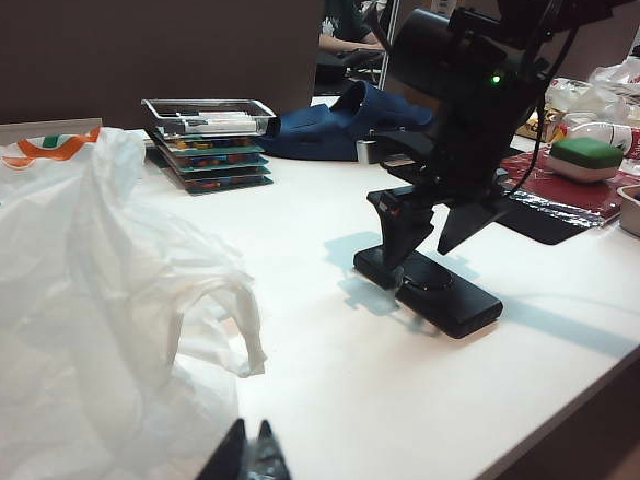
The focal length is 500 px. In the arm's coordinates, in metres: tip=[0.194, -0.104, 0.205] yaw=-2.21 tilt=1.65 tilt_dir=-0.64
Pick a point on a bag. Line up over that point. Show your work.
Bag: at (71, 304)
Where the gripper would land: below the image
Offset right in the image ≈ -0.104 m
Offset up in the image ≈ 0.143 m
Image right, in the arm's axes = (cos(yaw), sin(yaw)) = (cos(-2.21), sin(-2.21)) = (-0.597, -0.803)
Image up, in the arm's axes = (-sin(yaw), cos(yaw)) = (0.803, -0.597)
Move = offset right × image right + offset up × image up = -0.104 × (-0.597, -0.803) + 0.143 × (0.803, -0.597) = (0.177, -0.002) m
New position = tip + move = (0.194, -0.104) + (0.177, -0.002) = (0.371, -0.106) m
Length of the move = √(0.177² + (-0.002)²) = 0.177 m
Lined up to begin with (within 0.02 m)? 0.177 ≥ 0.02, so no
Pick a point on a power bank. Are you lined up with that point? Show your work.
Power bank: at (437, 288)
Where the gripper would land: below the image
Offset right in the image ≈ 0.144 m
Offset up in the image ≈ 0.343 m
Image right, in the arm's axes = (cos(yaw), sin(yaw)) = (cos(-2.21), sin(-2.21)) = (-0.597, -0.803)
Image up, in the arm's axes = (-sin(yaw), cos(yaw)) = (0.803, -0.597)
Move = offset right × image right + offset up × image up = 0.144 × (-0.597, -0.803) + 0.343 × (0.803, -0.597) = (0.189, -0.320) m
New position = tip + move = (0.194, -0.104) + (0.189, -0.320) = (0.383, -0.424) m
Length of the move = √(0.189² + (-0.320)²) = 0.372 m
Lined up (within 0.02 m)? 0.372 ≥ 0.02, so no
